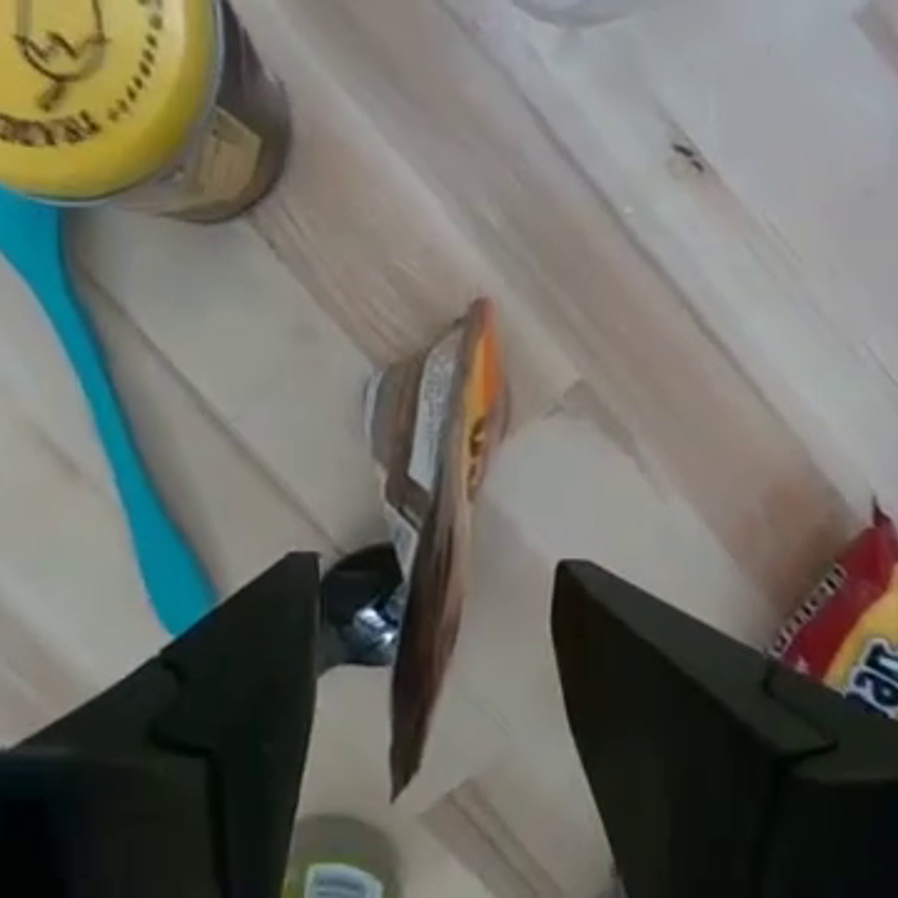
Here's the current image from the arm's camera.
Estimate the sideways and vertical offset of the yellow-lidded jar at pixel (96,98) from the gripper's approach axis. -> 5.0 centimeters to the left; 6.3 centimeters up
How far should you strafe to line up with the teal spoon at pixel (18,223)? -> 10.4 centimeters to the left
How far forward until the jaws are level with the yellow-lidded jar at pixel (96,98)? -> 3.4 centimeters
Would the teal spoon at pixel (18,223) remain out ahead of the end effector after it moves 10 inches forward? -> no
